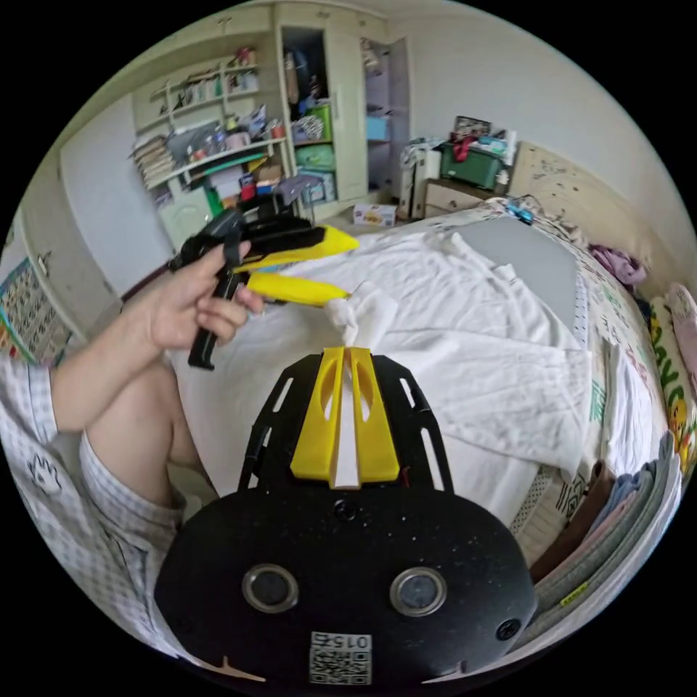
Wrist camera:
Measured point to point, the surface at <321, 272> and the surface at <459, 420> are 36.3 cm apart.
Measured point to point, the surface at <208, 218> and the surface at <272, 485> are 214.1 cm apart.
Measured point to point, the surface at <349, 470> and the surface at <458, 198> are 191.7 cm apart.
The nearer to the camera, of the surface at <208, 218> and the surface at <272, 485>, is the surface at <272, 485>.
The range from the camera to the surface at <321, 272> is 40.4 cm.
The surface at <349, 470> has a depth from the camera of 19.4 cm.
